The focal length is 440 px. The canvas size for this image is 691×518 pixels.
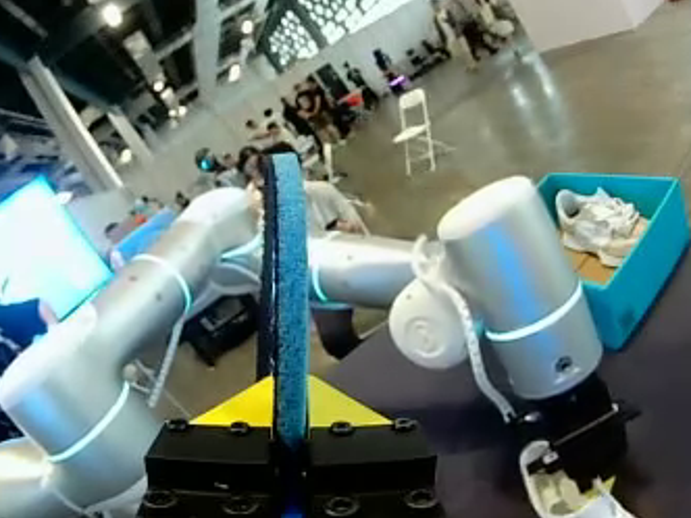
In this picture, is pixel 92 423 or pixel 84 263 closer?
pixel 92 423

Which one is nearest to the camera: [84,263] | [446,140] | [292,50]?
[84,263]

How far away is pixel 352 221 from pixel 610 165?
1.809 m

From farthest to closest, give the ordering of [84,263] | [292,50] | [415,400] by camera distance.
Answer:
[292,50] → [84,263] → [415,400]

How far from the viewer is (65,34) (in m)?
5.066

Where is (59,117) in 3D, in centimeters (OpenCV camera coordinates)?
(-426.1, -207.0, 529.5)

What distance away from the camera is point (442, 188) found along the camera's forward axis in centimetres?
381.9

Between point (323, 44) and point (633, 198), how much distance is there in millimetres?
7610

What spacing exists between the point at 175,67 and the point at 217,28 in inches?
41.02

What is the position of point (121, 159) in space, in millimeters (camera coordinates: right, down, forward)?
(-3775, -1658, 6594)

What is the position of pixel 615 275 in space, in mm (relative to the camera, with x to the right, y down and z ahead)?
(415, 34, 582)

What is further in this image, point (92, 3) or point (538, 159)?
point (92, 3)

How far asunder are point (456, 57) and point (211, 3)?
4440mm

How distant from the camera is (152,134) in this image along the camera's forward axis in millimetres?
6856

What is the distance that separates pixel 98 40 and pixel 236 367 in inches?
244.66

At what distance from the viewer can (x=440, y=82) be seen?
22.046 ft

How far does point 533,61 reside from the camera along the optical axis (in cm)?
536.6

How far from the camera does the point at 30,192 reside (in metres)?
1.709

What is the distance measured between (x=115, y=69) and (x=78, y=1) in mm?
1811

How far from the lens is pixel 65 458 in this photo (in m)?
0.324

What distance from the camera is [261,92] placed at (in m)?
6.841

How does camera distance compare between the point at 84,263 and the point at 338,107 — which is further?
the point at 338,107

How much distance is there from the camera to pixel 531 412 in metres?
0.383
